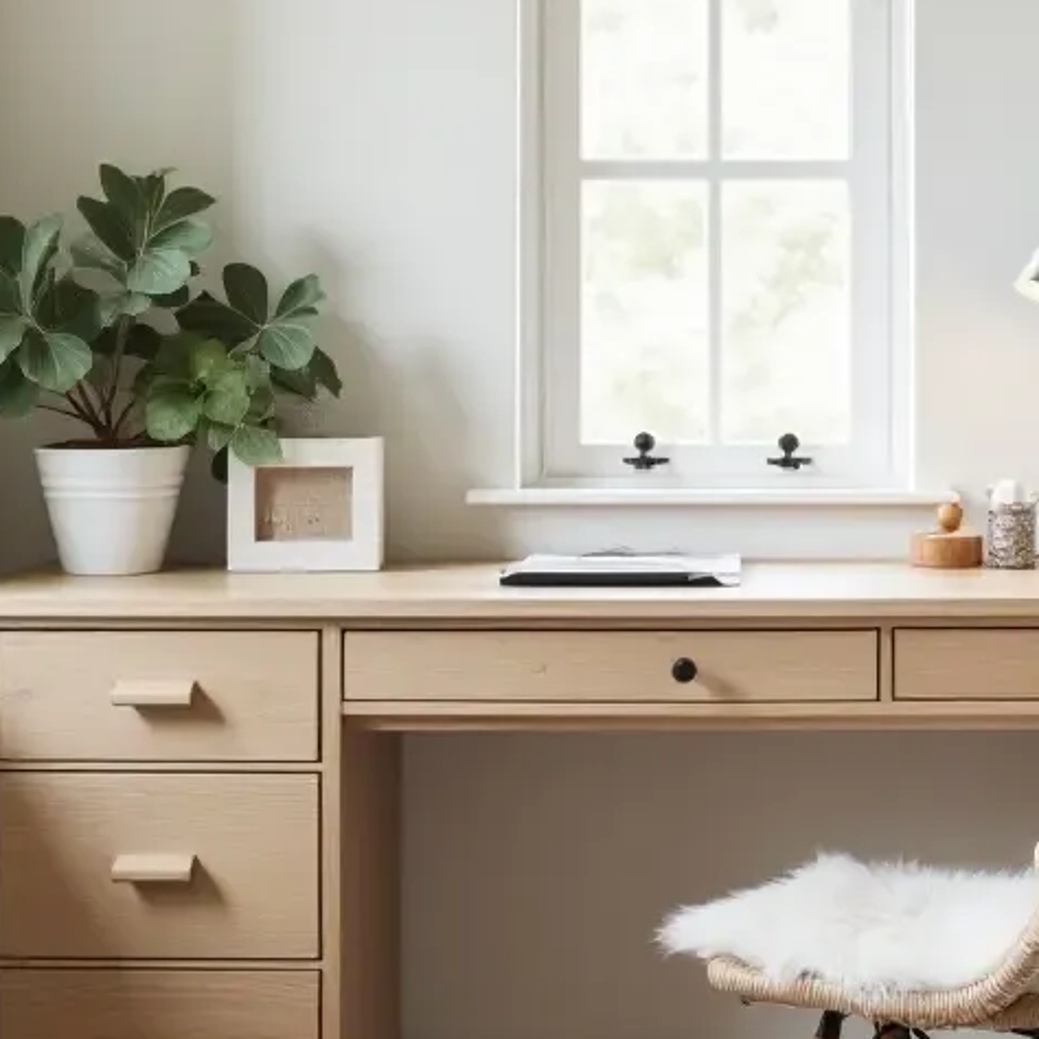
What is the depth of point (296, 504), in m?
2.68
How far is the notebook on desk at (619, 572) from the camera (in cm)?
259.4
